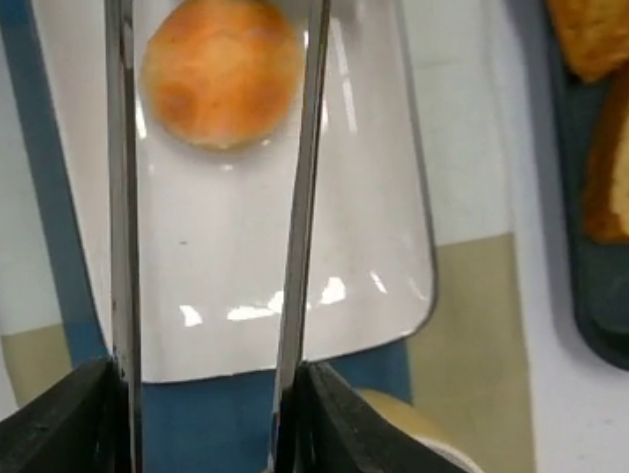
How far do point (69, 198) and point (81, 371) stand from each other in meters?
0.18

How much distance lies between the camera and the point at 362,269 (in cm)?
32.3

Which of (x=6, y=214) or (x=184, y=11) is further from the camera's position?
(x=6, y=214)

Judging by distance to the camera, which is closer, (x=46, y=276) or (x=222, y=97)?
(x=222, y=97)

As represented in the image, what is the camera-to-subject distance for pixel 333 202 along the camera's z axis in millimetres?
324

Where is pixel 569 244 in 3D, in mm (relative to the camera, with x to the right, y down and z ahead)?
(123, 5, 352)

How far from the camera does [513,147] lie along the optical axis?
1.149 ft

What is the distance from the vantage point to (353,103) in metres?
0.32

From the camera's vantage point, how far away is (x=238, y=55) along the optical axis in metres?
0.28

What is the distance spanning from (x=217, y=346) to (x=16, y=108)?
0.467 feet

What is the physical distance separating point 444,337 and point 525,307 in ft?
0.15

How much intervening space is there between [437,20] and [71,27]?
16.4 centimetres

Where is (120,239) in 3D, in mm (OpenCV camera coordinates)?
(-87, 1, 304)

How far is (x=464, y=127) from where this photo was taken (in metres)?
0.34

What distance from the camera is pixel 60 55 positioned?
293mm

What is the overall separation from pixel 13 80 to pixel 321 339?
0.601 ft

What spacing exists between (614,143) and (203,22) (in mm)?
196

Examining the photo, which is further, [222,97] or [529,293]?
[529,293]

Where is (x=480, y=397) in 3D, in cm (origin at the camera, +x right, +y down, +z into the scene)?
(8.1, 8.0, 34.9)

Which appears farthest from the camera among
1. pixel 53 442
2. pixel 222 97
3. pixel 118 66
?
pixel 118 66

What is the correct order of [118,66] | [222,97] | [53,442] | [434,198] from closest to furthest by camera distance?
[53,442]
[222,97]
[118,66]
[434,198]

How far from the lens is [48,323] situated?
0.31 meters

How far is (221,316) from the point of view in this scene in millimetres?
314
